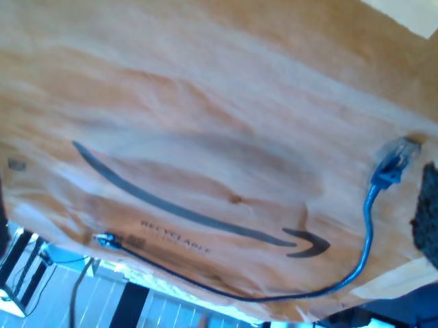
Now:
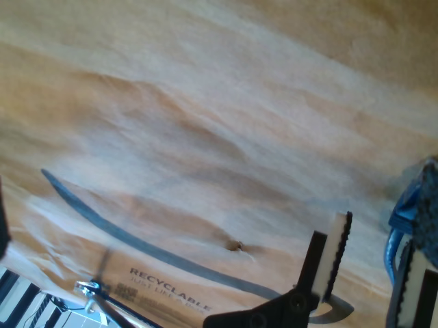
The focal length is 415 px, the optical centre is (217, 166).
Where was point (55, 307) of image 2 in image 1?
[41, 261]
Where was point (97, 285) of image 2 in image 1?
[111, 237]
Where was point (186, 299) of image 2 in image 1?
[190, 244]
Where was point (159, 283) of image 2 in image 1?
[166, 232]
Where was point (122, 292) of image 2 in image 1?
[133, 242]
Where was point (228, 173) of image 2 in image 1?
[238, 144]
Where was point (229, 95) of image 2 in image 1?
[246, 88]
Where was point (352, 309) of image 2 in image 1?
[329, 245]
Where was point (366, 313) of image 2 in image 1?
[339, 247]
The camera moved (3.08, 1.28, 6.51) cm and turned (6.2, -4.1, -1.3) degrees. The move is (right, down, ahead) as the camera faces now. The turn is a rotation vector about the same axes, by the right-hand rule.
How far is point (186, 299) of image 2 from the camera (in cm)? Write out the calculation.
In image 1: (190, 244)
Lens distortion: small
Corrected for the turn = (190, 244) rotated by (-6.2, 4.1, 1.3) degrees = (217, 291)
Shift in x = 217 − 186 = 31 px
Pixels from centre = 217 − 217 = 0 px
Depth = (focal length × move right − pixels from centre × move ahead) / shift = (415 × 3.08 − 0 × 6.51) / 31 = (1278.2 − 0) / 31 = 1278.2 / 31 = 41.2 cm
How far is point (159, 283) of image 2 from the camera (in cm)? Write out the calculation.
In image 1: (166, 232)
Lens distortion: small
Corrected for the turn = (166, 232) rotated by (-6.2, 4.1, 1.3) degrees = (193, 278)
Shift in x = 193 − 159 = 34 px
Pixels from centre = 193 − 217 = -24 px
Depth = (focal length × move right − pixels from centre × move ahead) / shift = (415 × 3.08 − (-24) × 6.51) / 34 = (1278.2 − (-156.24)) / 34 = 1434.44 / 34 = 42.2 cm
